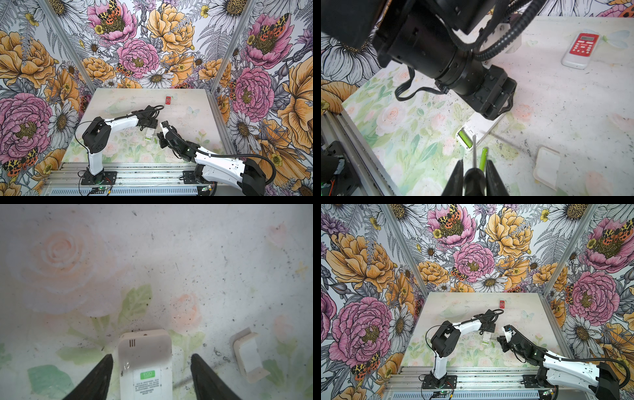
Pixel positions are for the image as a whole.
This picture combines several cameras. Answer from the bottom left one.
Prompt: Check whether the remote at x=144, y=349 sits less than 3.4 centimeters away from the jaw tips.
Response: yes

